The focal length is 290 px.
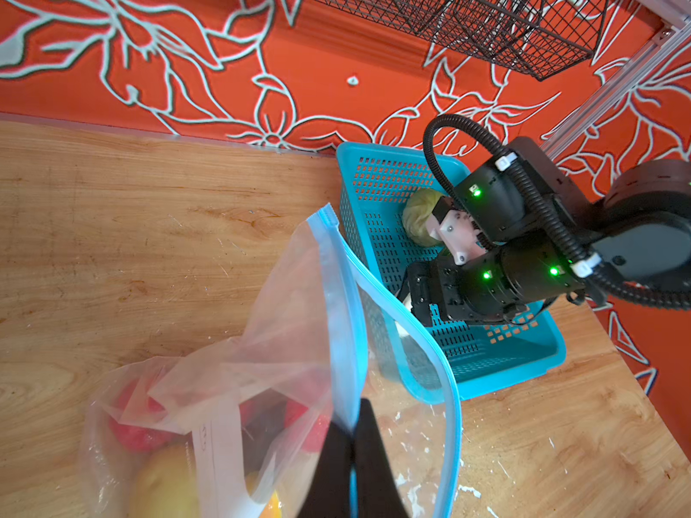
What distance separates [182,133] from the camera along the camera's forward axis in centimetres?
49.6

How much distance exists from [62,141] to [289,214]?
0.319 meters

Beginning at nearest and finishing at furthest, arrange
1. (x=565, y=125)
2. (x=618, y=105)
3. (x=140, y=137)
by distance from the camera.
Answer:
(x=140, y=137) < (x=618, y=105) < (x=565, y=125)

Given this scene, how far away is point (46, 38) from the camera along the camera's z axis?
0.358 metres

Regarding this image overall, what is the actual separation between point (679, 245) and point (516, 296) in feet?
0.377

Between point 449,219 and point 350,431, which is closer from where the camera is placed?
point 350,431

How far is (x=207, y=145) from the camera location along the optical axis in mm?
487

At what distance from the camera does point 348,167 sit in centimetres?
45.9

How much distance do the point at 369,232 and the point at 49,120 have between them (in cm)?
50.1

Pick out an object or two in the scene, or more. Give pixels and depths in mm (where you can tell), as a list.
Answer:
- basket (512, 372): 336 mm
- cabbage (418, 219)

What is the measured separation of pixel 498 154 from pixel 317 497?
232 mm

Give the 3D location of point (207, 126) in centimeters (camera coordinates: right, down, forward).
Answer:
(-23.8, -21.4, 49.8)

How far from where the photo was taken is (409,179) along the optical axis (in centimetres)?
52.5

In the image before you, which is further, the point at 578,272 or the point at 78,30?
the point at 78,30

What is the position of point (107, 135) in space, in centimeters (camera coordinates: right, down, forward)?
(-35.3, -17.1, 42.9)

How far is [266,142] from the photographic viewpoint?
55.0 centimetres

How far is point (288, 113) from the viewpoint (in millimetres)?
512

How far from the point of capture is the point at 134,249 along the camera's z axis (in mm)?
366
